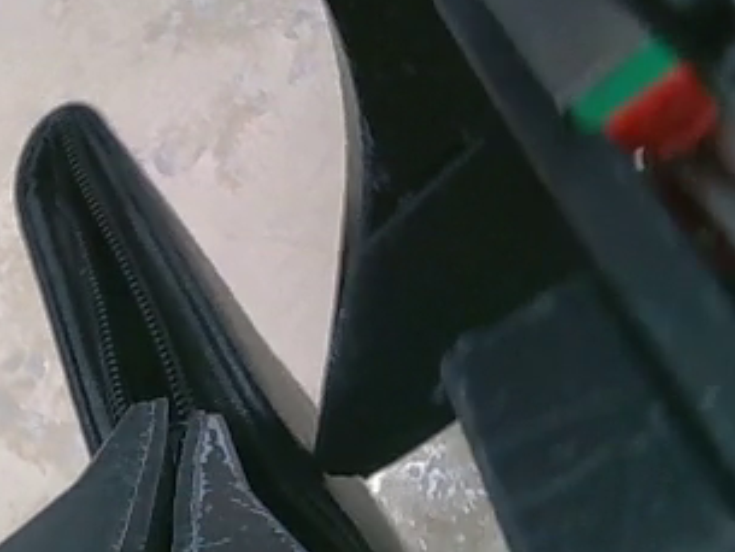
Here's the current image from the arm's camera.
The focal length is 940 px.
- distance camera to pixel (316, 44): 59 cm
- nearer the camera, pixel (733, 172) or pixel (104, 87): pixel (733, 172)
- depth reading for pixel (439, 316): 17 cm
- camera range to pixel (121, 34): 61 cm
- nearer item, pixel (410, 476) vs pixel (509, 292): pixel (509, 292)
- real distance pixel (439, 316) to pixel (733, 172): 10 cm
